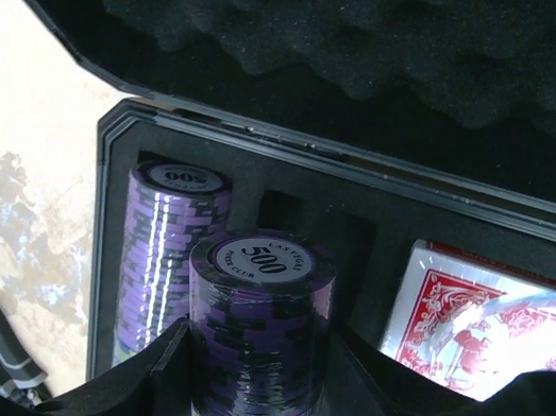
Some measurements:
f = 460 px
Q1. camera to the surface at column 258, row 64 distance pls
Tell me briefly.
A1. Roughly 0.139 metres from the viewpoint.

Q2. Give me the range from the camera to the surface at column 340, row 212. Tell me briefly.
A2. Somewhere near 0.165 metres.

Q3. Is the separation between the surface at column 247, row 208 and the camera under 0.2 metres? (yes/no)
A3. Yes

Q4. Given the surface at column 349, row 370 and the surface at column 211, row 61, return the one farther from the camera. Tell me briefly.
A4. The more distant is the surface at column 211, row 61.

